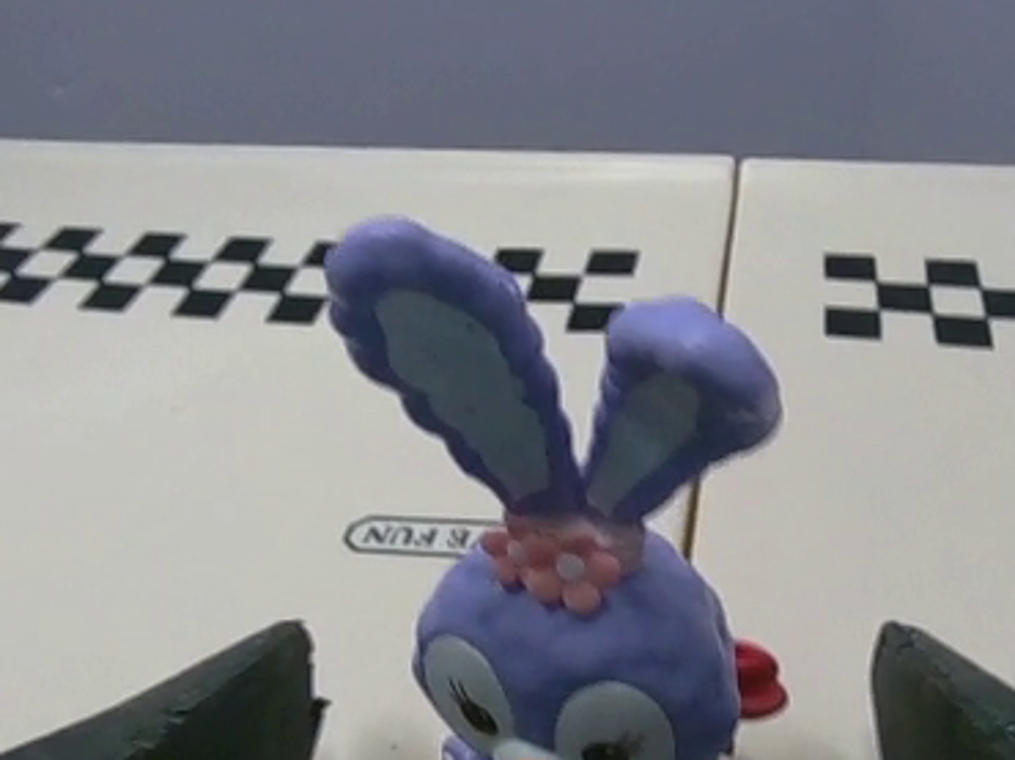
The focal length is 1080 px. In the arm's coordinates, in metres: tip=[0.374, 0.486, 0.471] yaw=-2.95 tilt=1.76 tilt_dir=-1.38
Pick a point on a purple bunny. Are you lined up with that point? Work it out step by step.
Purple bunny: at (582, 670)
Spot straight below the gripper: (598, 737)
Error right in the picture ≈ 0.002 m
Error up in the picture ≈ -0.031 m (as if seen from straight overhead; perspective puts the point's pixel above the landing spot)
Picture right, in the arm's axes = (cos(yaw), sin(yaw)) = (cos(-2.95), sin(-2.95)) = (-0.982, -0.190)
Picture up, in the arm's axes = (-sin(yaw), cos(yaw)) = (0.190, -0.982)
Move = error right · picture right + error up · picture up = 0.002 · (-0.982, -0.190) + (-0.031) · (0.190, -0.982) = (-0.008, 0.030) m
Goal = tip + move = (0.374, 0.486) + (-0.008, 0.030) = (0.366, 0.516) m
Length of the move = √((-0.008)² + 0.030²) = 0.031 m
Lined up (within 0.02 m)? 0.031 ≥ 0.02, so no
